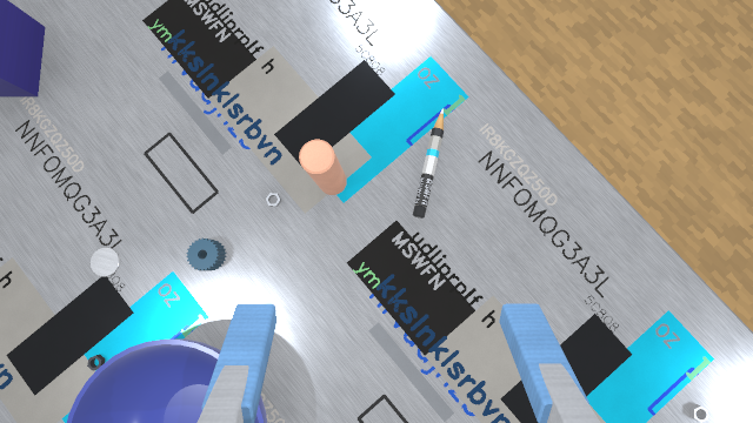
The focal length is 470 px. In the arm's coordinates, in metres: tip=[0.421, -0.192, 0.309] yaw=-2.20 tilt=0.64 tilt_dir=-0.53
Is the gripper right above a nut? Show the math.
Nut: at (270, 196)
Going straight down, the gripper lands at: (391, 289)
Gap right in the picture ~ -0.089 m
Gap up in the picture ~ 0.068 m
Picture right, in the arm's axes = (cos(yaw), sin(yaw)) = (cos(-2.20), sin(-2.20)) = (-0.589, -0.808)
Picture up, in the arm's axes = (-sin(yaw), cos(yaw)) = (0.808, -0.589)
Move = gap right * picture right + gap up * picture up = -0.089 * (-0.589, -0.808) + 0.068 * (0.808, -0.589) = (0.107, 0.032) m
Target = tip + move = (0.421, -0.192) + (0.107, 0.032) = (0.528, -0.160) m
Length of the move = sqrt(0.107**2 + 0.032**2) = 0.112 m
Lined up (within 0.02 m)? 0.112 >= 0.02, so no
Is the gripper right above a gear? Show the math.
Gear: at (202, 252)
Going straight down, the gripper lands at: (391, 289)
Gap right in the picture ~ -0.136 m
Gap up in the picture ~ 0.027 m
Picture right, in the arm's axes = (cos(yaw), sin(yaw)) = (cos(-2.20), sin(-2.20)) = (-0.589, -0.808)
Picture up, in the arm's axes = (-sin(yaw), cos(yaw)) = (0.808, -0.589)
Move = gap right * picture right + gap up * picture up = -0.136 * (-0.589, -0.808) + 0.027 * (0.808, -0.589) = (0.102, 0.094) m
Target = tip + move = (0.421, -0.192) + (0.102, 0.094) = (0.523, -0.098) m
Length of the move = sqrt(0.102**2 + 0.094**2) = 0.139 m
Lined up (within 0.02 m)? 0.139 >= 0.02, so no
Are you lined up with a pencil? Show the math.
Pencil: at (428, 168)
Going straight down, the gripper lands at: (391, 289)
Gap right in the picture ~ 0.029 m
Gap up in the picture ~ 0.088 m
Picture right, in the arm's axes = (cos(yaw), sin(yaw)) = (cos(-2.20), sin(-2.20)) = (-0.589, -0.808)
Picture up, in the arm's axes = (-sin(yaw), cos(yaw)) = (0.808, -0.589)
Move = gap right * picture right + gap up * picture up = 0.029 * (-0.589, -0.808) + 0.088 * (0.808, -0.589) = (0.054, -0.075) m
Target = tip + move = (0.421, -0.192) + (0.054, -0.075) = (0.475, -0.267) m
Length of the move = sqrt(0.054**2 + (-0.075)**2) = 0.092 m
Lined up (within 0.02 m)? 0.092 >= 0.02, so no
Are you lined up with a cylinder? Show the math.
Cylinder: at (322, 166)
Going straight down, the gripper lands at: (391, 289)
Gap right in the picture ~ -0.039 m
Gap up in the picture ~ 0.074 m
Picture right, in the arm's axes = (cos(yaw), sin(yaw)) = (cos(-2.20), sin(-2.20)) = (-0.589, -0.808)
Picture up, in the arm's axes = (-sin(yaw), cos(yaw)) = (0.808, -0.589)
Move = gap right * picture right + gap up * picture up = -0.039 * (-0.589, -0.808) + 0.074 * (0.808, -0.589) = (0.083, -0.012) m
Target = tip + move = (0.421, -0.192) + (0.083, -0.012) = (0.504, -0.204) m
Length of the move = sqrt(0.083**2 + (-0.012)**2) = 0.084 m
Lined up (within 0.02 m)? 0.084 >= 0.02, so no
